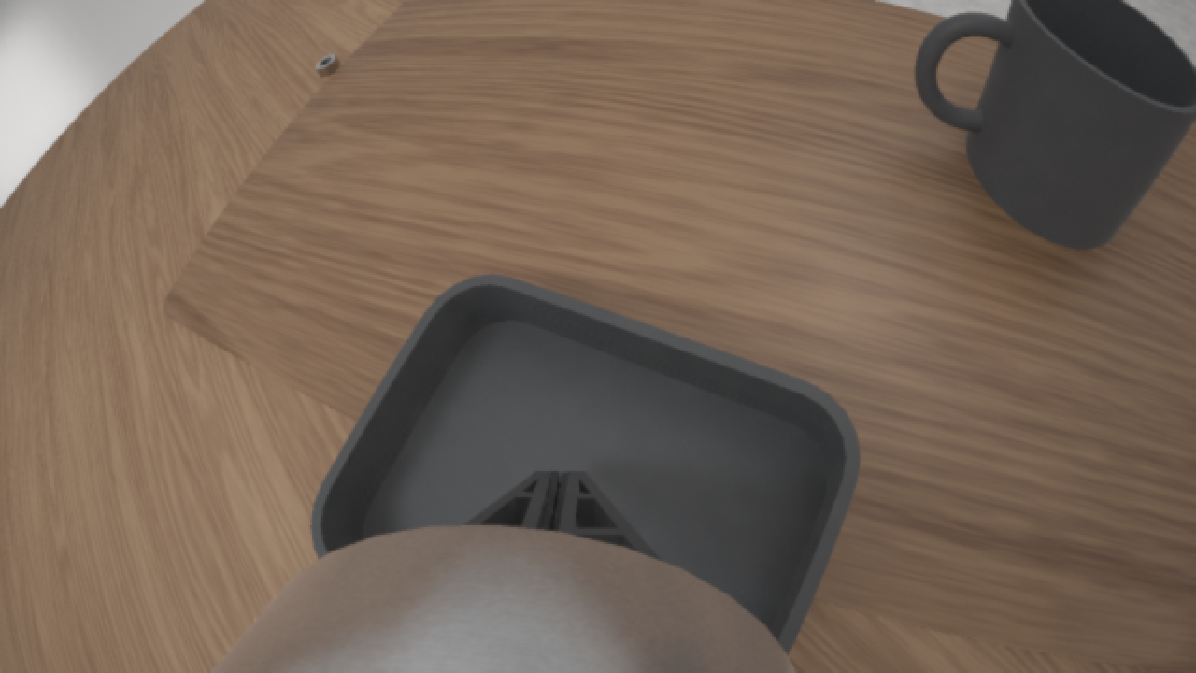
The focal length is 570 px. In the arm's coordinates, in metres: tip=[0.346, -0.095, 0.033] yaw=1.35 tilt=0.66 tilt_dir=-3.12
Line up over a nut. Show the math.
Nut: pixel (327, 66)
Where the gripper would land if lowered vertically: (573, 490)
Offset right in the picture ≈ -0.191 m
Offset up in the picture ≈ 0.292 m
Picture right, in the arm's axes = (cos(yaw), sin(yaw)) = (cos(1.35), sin(1.35)) = (0.219, 0.976)
Picture up, in the arm's axes = (-sin(yaw), cos(yaw)) = (-0.976, 0.219)
Move = offset right × picture right + offset up × picture up = -0.191 × (0.219, 0.976) + 0.292 × (-0.976, 0.219) = (-0.327, -0.122) m
New position = tip + move = (0.346, -0.095) + (-0.327, -0.122) = (0.019, -0.217) m
Length of the move = √((-0.327)² + (-0.122)²) = 0.349 m
Lined up before the move (within 0.02 m)? 0.349 ≥ 0.02, so no
